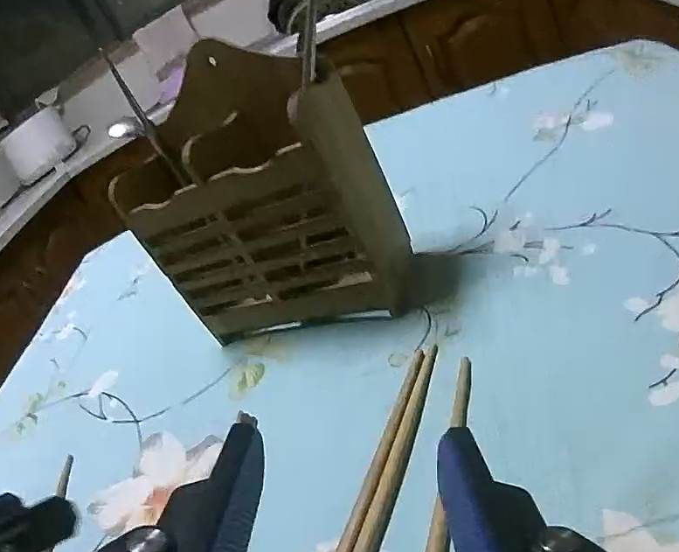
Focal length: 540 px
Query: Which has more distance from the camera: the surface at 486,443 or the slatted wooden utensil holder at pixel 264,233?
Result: The slatted wooden utensil holder at pixel 264,233
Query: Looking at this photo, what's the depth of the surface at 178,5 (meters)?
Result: About 1.585 meters
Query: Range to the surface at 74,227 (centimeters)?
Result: About 142.0 centimeters
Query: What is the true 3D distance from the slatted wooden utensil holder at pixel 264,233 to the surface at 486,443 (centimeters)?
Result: About 15.6 centimeters
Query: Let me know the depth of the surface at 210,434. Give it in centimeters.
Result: About 28.5 centimeters
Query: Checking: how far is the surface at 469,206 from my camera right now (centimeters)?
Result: About 34.9 centimeters
